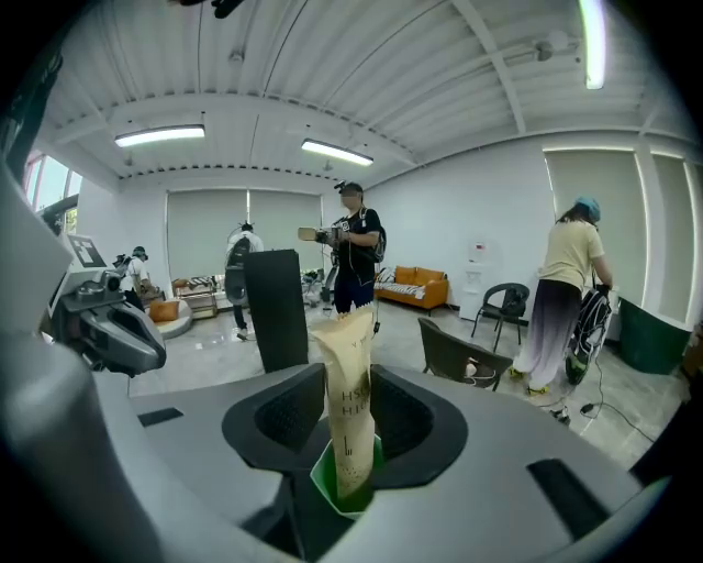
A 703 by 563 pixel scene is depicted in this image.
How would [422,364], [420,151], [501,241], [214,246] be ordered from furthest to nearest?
[214,246]
[420,151]
[501,241]
[422,364]

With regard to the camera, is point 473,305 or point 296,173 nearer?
point 473,305

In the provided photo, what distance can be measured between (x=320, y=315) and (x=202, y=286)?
248.3 centimetres

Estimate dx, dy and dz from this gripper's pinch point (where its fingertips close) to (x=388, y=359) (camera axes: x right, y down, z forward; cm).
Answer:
(39.5, 69.7, 142.1)

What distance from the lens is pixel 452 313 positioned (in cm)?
244.1

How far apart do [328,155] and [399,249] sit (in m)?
2.311

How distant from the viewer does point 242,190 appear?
2.848 meters

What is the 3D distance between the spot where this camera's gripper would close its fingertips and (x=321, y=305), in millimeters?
3219

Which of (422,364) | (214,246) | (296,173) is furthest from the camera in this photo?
(296,173)

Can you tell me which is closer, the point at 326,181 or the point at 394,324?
the point at 394,324

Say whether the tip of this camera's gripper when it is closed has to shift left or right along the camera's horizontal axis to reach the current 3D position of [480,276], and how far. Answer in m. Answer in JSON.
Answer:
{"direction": "right", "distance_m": 1.852}

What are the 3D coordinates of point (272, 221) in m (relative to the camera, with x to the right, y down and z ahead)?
(-1.657, -1.339, 3.332)

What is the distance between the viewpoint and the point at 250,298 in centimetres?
100.3

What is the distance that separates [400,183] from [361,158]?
1.251 meters

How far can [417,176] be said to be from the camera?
2.745 m

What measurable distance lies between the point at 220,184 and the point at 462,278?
188.95 inches

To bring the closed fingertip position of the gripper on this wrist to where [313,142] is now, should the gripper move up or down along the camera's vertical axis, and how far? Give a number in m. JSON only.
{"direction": "up", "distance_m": 1.859}

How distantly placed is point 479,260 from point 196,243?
496.0cm

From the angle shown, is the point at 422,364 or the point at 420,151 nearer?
the point at 422,364

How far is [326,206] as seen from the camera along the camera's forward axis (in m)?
3.854

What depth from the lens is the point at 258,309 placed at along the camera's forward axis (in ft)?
3.407

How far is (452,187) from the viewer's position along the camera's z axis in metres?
2.297

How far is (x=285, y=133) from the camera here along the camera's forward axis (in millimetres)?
1870

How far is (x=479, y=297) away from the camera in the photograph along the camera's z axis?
6.584ft

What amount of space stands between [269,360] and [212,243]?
9.917 feet

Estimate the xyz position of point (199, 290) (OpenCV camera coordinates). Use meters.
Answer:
(-2.993, 0.161, 2.668)

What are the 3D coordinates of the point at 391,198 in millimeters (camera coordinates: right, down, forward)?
(931, -1835, 3331)
